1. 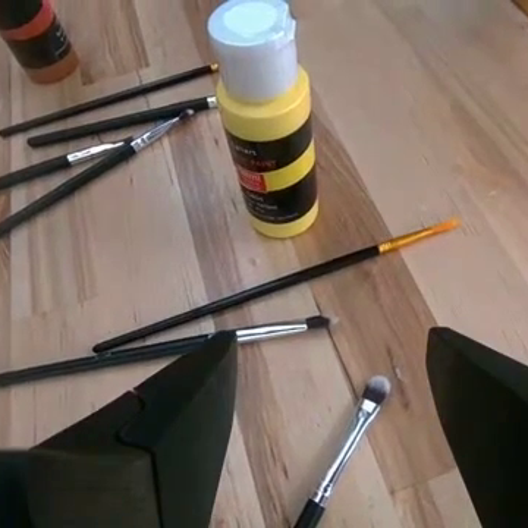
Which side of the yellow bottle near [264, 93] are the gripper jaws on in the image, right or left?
right
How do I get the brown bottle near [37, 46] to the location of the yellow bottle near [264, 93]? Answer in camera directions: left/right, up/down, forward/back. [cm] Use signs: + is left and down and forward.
[-14.3, 7.3, -12.3]
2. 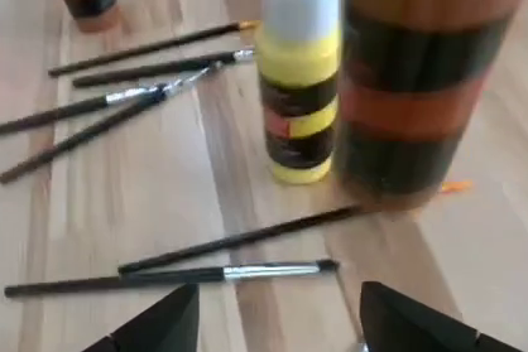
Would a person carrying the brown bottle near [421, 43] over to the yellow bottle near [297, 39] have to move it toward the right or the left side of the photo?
left
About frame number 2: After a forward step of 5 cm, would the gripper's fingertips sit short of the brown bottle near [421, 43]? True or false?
False.
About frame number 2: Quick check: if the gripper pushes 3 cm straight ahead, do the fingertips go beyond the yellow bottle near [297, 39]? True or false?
False.
